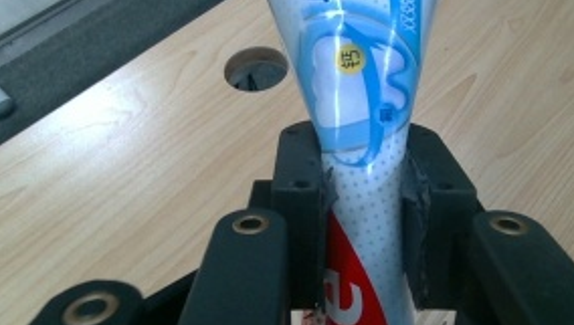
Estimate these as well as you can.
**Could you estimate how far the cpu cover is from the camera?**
I can't find the cpu cover in this picture.

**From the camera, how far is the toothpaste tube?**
approximately 3.5 inches

